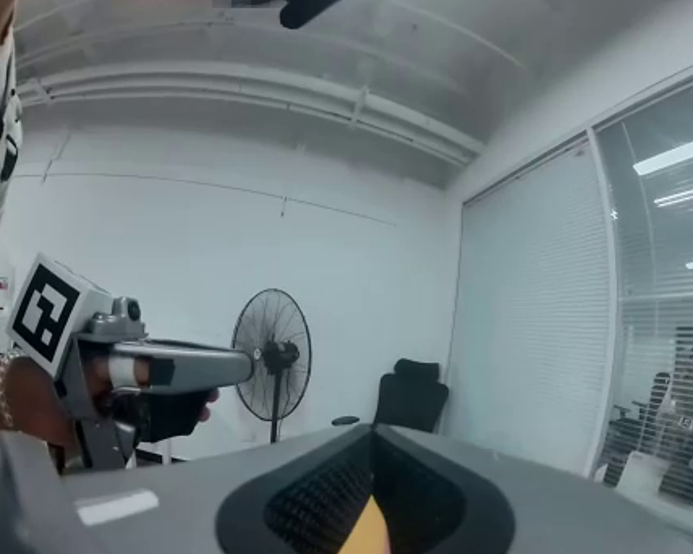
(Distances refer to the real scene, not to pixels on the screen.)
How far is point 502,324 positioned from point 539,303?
266 millimetres

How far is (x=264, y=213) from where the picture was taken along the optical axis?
1830mm

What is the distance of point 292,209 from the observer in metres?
1.86

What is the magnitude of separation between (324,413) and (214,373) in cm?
176.7

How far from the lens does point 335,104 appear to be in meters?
1.59

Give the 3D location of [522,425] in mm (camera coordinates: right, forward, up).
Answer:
(850, 877, -708)

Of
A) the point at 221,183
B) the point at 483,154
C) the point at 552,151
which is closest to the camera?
the point at 552,151

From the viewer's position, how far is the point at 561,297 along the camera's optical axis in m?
0.87

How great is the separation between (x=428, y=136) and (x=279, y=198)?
1224 mm

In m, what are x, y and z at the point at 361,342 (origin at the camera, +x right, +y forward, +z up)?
(0.111, 1.778, -0.489)

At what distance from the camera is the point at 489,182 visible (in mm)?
1480

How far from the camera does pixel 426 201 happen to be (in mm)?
2049

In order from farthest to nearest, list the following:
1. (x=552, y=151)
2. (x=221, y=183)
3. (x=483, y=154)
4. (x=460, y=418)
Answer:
(x=221, y=183), (x=483, y=154), (x=460, y=418), (x=552, y=151)

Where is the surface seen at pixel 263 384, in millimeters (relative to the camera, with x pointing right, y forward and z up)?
(-560, 1480, -691)

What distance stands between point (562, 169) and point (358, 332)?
164.7 cm

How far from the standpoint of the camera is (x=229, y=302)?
1.69m

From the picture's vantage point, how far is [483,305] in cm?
138.5

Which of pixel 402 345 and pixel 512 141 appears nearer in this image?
pixel 512 141

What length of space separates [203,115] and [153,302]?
64.26 inches

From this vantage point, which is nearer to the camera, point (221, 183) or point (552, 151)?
point (552, 151)

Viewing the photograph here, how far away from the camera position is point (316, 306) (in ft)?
5.81

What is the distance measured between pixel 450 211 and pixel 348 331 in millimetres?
1310

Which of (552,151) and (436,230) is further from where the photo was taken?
(436,230)
